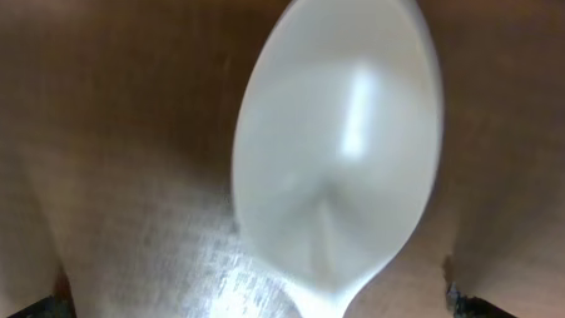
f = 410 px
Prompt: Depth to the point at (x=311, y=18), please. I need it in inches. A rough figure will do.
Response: 3 in

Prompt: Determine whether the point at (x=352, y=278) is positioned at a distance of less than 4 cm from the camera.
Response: nope

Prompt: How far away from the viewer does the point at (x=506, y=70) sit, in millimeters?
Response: 83 mm

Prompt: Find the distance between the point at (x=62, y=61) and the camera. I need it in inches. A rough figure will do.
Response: 3 in

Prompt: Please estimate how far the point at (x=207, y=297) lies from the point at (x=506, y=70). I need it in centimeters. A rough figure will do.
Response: 8 cm

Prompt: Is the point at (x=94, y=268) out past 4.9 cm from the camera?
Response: yep

